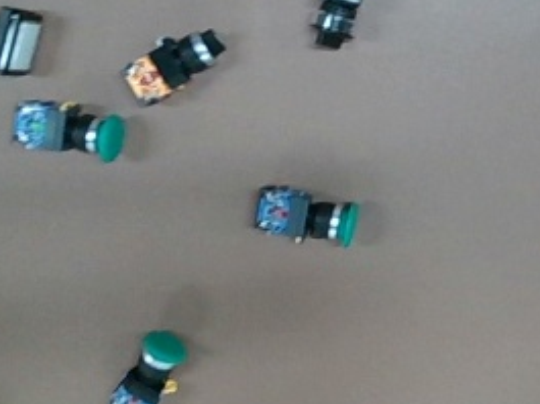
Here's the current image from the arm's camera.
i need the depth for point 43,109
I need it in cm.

Roughly 63.8 centimetres.

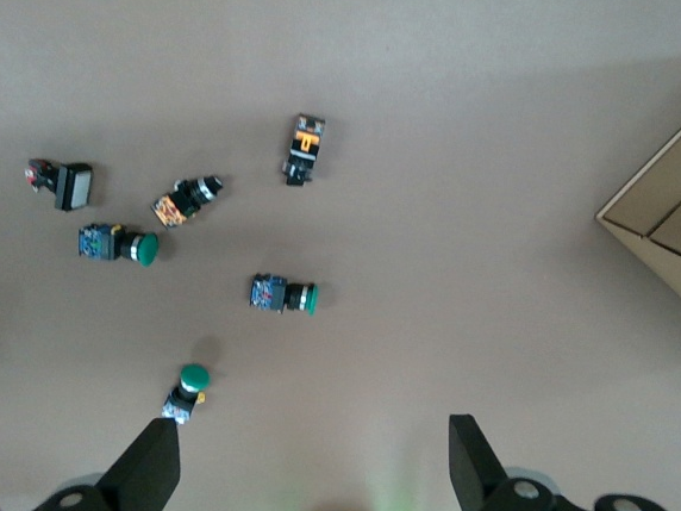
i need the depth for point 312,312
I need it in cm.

Roughly 55.8 centimetres.

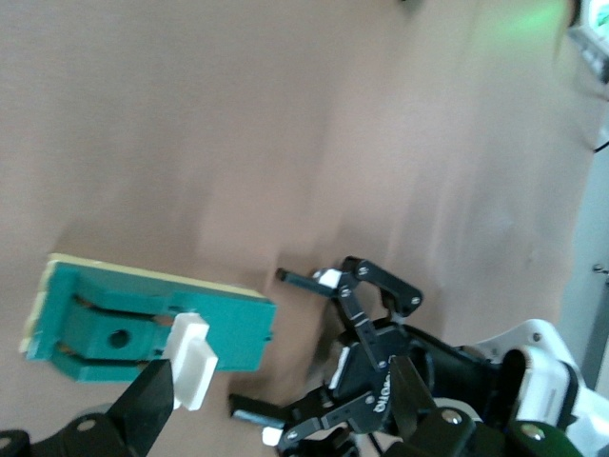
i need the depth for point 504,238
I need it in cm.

Roughly 44.4 centimetres.

